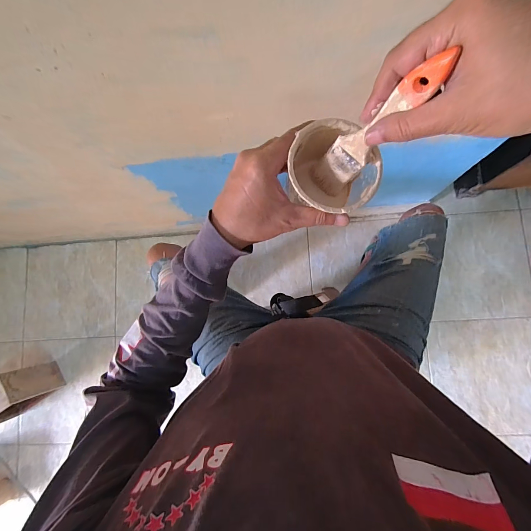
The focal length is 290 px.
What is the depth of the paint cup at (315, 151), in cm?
30.1
